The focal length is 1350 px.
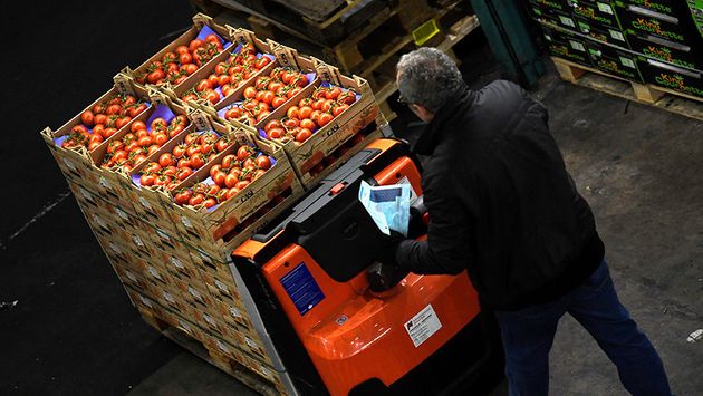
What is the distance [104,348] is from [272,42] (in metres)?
2.56

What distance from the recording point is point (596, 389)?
7.17 meters

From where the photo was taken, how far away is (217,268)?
7.45 m

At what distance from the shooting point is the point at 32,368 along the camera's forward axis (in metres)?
9.44

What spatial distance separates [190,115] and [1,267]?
134 inches

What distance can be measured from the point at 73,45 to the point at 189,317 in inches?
233

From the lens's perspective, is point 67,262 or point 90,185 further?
point 67,262

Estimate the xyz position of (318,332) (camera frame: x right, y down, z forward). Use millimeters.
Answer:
(-171, 700, 6977)

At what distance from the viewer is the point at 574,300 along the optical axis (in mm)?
6113

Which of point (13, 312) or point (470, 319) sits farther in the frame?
point (13, 312)

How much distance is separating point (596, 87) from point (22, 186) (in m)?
5.11

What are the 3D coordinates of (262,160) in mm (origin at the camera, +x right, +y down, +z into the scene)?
(-489, -209, 7410)

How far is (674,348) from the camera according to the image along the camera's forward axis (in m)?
7.15

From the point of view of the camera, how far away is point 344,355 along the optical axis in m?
6.86

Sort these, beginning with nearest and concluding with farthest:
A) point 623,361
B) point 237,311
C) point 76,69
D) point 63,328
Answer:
point 623,361, point 237,311, point 63,328, point 76,69

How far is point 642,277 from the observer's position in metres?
7.75

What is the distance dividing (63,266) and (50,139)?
6.94 feet

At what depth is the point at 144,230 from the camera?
8164 mm

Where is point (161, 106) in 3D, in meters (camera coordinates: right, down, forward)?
(-1.19, -0.57, 8.45)

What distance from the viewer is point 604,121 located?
30.4 ft

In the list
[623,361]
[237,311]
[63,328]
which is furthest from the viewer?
[63,328]

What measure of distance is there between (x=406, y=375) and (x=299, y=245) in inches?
35.4

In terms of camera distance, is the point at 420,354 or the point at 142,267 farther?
the point at 142,267
